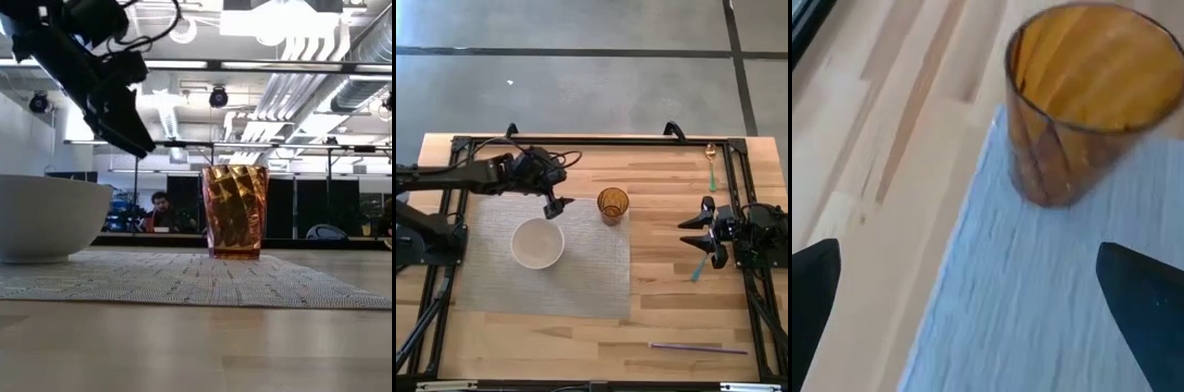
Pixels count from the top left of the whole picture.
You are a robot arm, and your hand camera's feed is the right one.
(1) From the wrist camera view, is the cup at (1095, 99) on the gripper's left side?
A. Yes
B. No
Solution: B.
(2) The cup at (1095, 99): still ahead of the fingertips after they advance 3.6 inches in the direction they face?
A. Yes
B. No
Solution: A.
